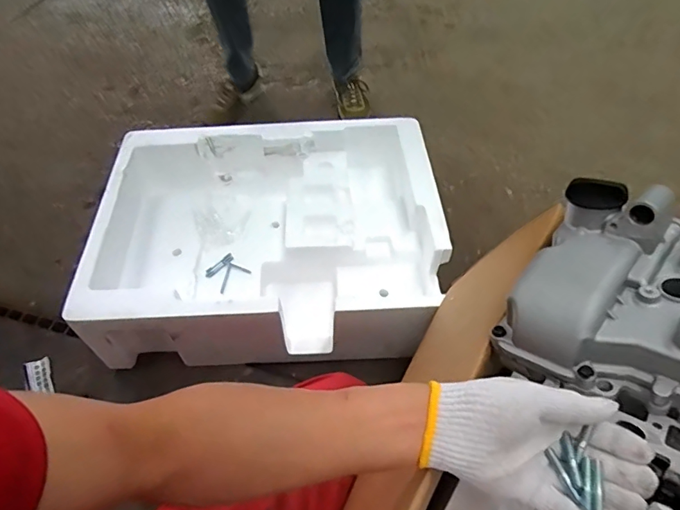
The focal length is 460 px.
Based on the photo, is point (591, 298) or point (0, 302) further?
point (0, 302)

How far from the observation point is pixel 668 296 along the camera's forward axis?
43.1 centimetres

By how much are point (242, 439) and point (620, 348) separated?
12.94 inches

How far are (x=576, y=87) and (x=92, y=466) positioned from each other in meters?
1.742

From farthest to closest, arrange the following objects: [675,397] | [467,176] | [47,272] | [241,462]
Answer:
[467,176]
[47,272]
[675,397]
[241,462]

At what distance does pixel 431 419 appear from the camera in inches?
15.38

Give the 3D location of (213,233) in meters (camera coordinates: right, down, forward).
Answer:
(-0.289, -0.049, 1.034)

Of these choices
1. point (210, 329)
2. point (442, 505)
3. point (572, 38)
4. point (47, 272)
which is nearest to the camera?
point (442, 505)

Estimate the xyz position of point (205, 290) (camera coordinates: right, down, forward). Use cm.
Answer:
(-28.9, 7.6, 97.0)

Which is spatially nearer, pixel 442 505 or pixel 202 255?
pixel 442 505

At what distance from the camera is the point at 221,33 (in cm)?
129.3

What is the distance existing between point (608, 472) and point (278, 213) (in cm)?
83.6

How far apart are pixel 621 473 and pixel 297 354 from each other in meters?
0.655

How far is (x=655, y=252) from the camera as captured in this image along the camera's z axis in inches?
18.18

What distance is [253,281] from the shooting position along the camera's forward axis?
3.291ft

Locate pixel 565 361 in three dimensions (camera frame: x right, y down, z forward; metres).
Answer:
(0.202, 0.096, 0.432)

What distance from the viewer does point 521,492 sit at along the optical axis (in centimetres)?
39.7

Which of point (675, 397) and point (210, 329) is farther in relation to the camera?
point (210, 329)

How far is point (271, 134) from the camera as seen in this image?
1.145m

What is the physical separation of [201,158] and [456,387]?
3.060 feet

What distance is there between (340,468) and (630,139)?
1.435 meters

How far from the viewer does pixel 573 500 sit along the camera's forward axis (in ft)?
1.291

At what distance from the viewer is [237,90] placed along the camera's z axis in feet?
4.993
